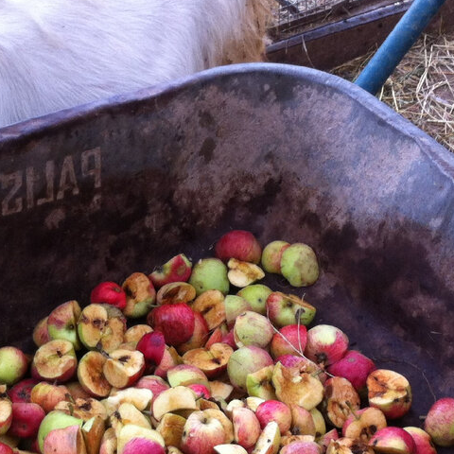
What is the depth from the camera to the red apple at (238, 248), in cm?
234.0
